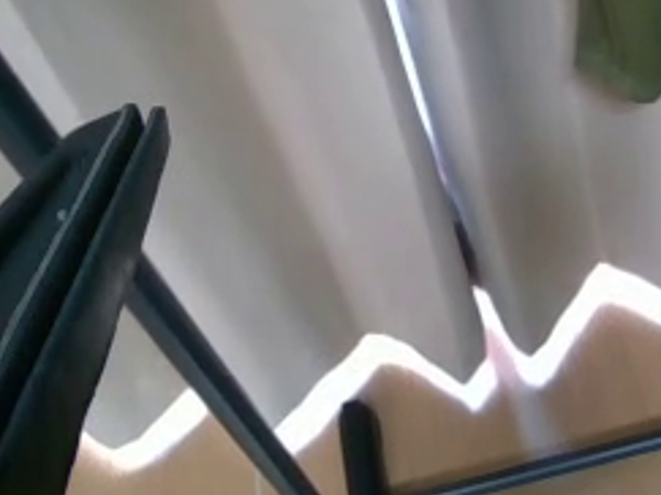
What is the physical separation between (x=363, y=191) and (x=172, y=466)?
0.426m

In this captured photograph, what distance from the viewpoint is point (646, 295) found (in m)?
0.908

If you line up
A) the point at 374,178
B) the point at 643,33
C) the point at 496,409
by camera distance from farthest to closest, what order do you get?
the point at 496,409 > the point at 374,178 > the point at 643,33

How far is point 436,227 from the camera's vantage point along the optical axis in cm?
75.5

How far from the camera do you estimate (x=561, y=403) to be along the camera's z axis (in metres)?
0.901

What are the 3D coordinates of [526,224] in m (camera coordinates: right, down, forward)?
(0.174, -0.022, 0.780)

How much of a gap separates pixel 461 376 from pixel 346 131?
1.177ft

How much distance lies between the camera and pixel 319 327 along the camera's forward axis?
91.3cm

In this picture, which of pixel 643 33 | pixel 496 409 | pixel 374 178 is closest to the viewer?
pixel 643 33

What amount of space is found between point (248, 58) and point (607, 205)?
0.366 m

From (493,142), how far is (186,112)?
0.234 m

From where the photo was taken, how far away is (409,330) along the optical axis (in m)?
0.916

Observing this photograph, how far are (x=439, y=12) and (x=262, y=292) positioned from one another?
0.353 meters

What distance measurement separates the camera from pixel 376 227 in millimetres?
778

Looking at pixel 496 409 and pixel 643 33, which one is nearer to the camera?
pixel 643 33

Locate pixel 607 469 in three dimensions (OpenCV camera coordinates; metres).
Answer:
(0.266, 0.210, 0.847)

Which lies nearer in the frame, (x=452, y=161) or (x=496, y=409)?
(x=452, y=161)

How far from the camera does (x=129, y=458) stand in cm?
101.7

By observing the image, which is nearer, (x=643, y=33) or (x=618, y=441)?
(x=643, y=33)

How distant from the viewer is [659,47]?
565mm

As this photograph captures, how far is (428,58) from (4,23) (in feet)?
0.889

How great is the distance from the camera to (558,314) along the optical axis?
0.917 metres

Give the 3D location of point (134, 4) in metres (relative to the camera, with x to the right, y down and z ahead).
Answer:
(-0.127, -0.160, 0.584)
